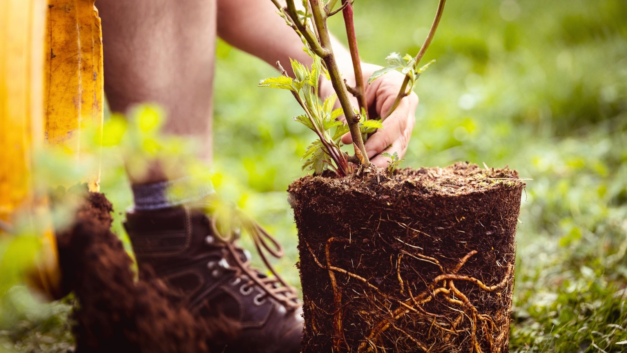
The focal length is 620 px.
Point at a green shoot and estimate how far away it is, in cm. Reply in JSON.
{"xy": [316, 117], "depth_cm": 53.6}
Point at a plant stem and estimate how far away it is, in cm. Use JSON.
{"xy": [320, 134], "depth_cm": 53.5}
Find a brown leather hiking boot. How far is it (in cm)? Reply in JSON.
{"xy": [219, 277], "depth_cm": 74.6}
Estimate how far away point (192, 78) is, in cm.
80.9
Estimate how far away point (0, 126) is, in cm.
36.6
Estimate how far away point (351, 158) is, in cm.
56.9
